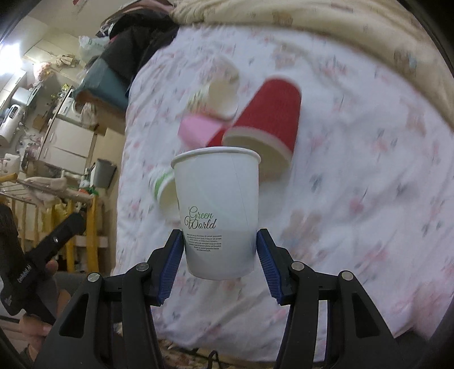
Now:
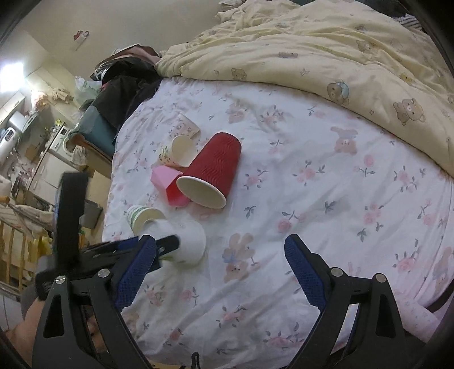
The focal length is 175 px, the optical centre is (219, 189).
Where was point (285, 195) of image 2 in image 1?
[358, 167]
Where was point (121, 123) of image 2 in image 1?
[135, 74]
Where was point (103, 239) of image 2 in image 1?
[118, 207]
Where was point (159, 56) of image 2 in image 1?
[174, 5]
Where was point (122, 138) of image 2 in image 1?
[136, 89]
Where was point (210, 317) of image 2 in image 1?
[259, 312]
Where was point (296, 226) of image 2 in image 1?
[368, 207]
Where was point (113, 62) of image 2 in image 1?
[121, 16]
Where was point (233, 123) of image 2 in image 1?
[282, 71]
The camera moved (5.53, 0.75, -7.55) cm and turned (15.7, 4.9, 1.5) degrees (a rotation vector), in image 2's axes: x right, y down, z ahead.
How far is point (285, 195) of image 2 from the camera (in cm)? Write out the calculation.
In image 1: (358, 167)
Lens distortion: too large to triangulate
Depth ~ 25.8 cm
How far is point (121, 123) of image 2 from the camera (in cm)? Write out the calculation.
In image 1: (135, 74)
Lens distortion: too large to triangulate
Depth ~ 67.6 cm
